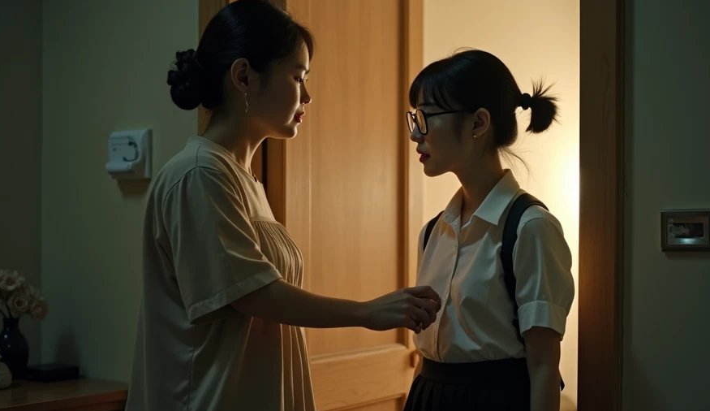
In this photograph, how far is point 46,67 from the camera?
97.1 inches

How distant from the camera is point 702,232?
144cm

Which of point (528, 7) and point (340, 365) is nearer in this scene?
point (340, 365)

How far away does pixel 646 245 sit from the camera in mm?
1504

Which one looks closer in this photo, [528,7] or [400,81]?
[400,81]

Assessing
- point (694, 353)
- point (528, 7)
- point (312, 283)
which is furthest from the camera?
point (528, 7)

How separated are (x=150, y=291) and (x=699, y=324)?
102 cm

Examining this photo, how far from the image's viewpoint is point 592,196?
1.54 m

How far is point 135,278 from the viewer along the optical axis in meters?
2.17

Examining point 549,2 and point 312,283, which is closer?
point 312,283

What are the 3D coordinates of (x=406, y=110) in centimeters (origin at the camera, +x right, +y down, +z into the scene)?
(16, -29, 244)

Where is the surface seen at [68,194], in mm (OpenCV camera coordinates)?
(-847, -32, 2377)

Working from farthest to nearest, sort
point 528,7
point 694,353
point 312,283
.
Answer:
1. point 528,7
2. point 312,283
3. point 694,353

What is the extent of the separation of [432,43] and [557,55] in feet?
3.65

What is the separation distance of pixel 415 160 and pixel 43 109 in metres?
1.15

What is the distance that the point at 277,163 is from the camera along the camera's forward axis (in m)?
2.07

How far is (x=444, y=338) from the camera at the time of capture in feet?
5.08

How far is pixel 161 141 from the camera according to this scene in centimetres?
215

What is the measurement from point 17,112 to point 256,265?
137cm

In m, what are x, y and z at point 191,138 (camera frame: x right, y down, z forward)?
(-0.32, -0.13, 1.55)

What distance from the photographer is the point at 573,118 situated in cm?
391

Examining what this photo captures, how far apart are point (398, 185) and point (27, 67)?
1182 millimetres

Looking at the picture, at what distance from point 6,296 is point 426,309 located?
128 centimetres
